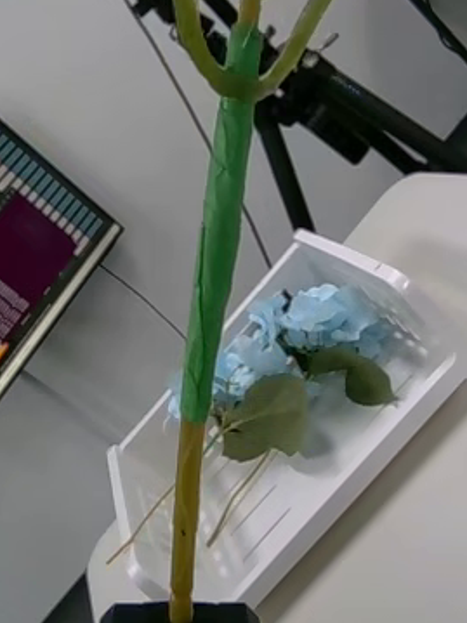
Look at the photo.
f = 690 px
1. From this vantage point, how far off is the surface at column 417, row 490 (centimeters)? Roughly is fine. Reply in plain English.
Somewhere near 60 cm.
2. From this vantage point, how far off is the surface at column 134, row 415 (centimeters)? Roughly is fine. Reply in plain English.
Somewhere near 247 cm.
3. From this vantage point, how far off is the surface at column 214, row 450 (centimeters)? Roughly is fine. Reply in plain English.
Somewhere near 86 cm.
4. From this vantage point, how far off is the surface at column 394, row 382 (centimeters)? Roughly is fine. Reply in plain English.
Somewhere near 70 cm.
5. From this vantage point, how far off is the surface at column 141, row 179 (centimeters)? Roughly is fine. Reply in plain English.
Somewhere near 222 cm.
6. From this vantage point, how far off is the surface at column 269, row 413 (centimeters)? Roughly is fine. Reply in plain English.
Somewhere near 72 cm.
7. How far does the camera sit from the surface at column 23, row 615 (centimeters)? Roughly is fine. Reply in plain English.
Depth: 259 cm.
